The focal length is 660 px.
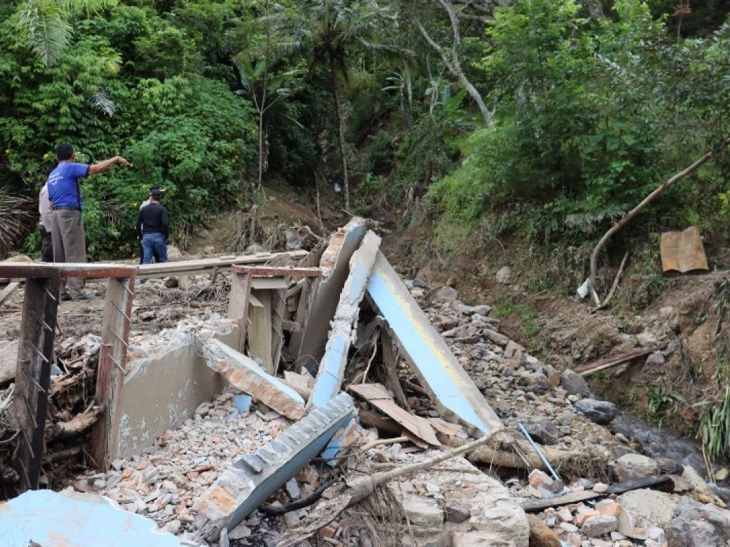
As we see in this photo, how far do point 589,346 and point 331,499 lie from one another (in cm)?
685

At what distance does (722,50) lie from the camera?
752 cm

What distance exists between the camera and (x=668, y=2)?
54.2ft

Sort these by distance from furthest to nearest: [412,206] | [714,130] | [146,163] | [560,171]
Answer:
[412,206] → [146,163] → [560,171] → [714,130]

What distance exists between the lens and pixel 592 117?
10.3 metres

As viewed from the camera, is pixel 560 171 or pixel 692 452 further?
pixel 560 171

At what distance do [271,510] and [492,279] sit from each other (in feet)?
30.3

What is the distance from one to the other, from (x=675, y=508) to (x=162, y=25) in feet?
45.9

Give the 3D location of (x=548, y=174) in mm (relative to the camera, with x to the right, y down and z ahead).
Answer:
(3117, -1681, 11175)

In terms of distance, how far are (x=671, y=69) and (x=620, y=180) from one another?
94.5 inches

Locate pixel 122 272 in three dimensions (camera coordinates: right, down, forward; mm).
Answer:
(-1336, -6, 3606)

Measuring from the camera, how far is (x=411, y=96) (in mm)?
19255

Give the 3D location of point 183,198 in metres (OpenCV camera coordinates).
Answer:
(-3.89, -1.61, 14.09)

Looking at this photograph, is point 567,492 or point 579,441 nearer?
point 567,492

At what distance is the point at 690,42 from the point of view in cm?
768

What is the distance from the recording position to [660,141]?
32.7 ft

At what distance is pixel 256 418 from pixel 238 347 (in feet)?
2.74

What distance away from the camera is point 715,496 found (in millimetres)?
6321

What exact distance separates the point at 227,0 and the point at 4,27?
663 cm

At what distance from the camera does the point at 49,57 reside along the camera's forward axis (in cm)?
1201

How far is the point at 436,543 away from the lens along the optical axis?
408cm

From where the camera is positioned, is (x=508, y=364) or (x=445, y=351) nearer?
(x=445, y=351)

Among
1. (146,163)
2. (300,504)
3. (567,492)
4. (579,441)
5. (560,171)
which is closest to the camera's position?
(300,504)
